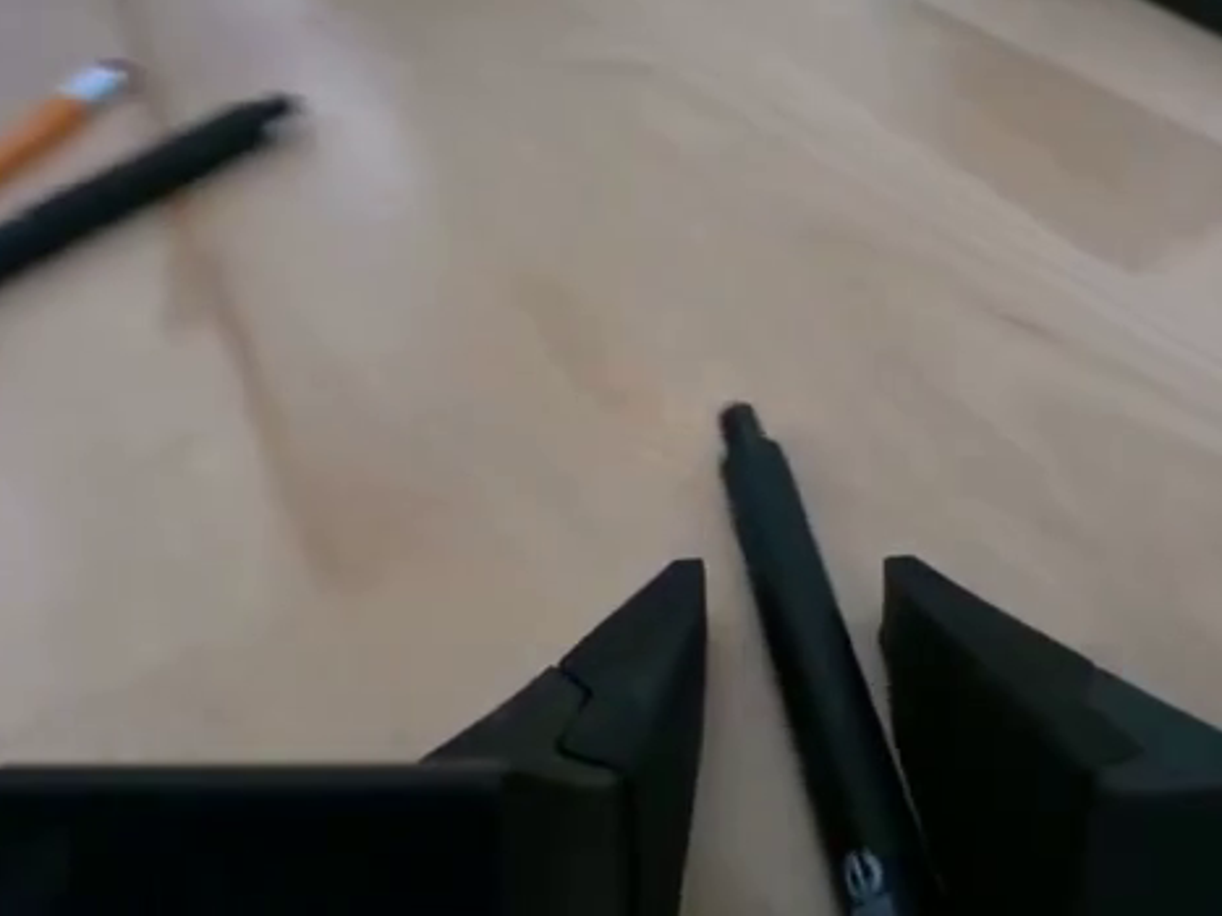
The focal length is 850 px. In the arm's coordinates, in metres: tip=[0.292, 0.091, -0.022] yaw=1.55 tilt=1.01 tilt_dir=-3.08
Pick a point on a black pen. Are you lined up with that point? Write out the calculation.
Black pen: at (783, 577)
Spot straight below the gripper: (789, 592)
Offset right in the image ≈ -0.001 m
Offset up in the image ≈ 0.001 m
Image right, in the arm's axes = (cos(yaw), sin(yaw)) = (cos(1.55), sin(1.55)) = (0.021, 1.000)
Image up, in the arm's axes = (-sin(yaw), cos(yaw)) = (-1.000, 0.021)
Move = offset right × image right + offset up × image up = -0.001 × (0.021, 1.000) + 0.001 × (-1.000, 0.021) = (-0.001, -0.001) m
Goal = tip + move = (0.292, 0.091) + (-0.001, -0.001) = (0.291, 0.090) m
Distance to move = √((-0.001)² + (-0.001)²) = 0.001 m
Lined up (within 0.02 m)? 0.001 < 0.02, so yes
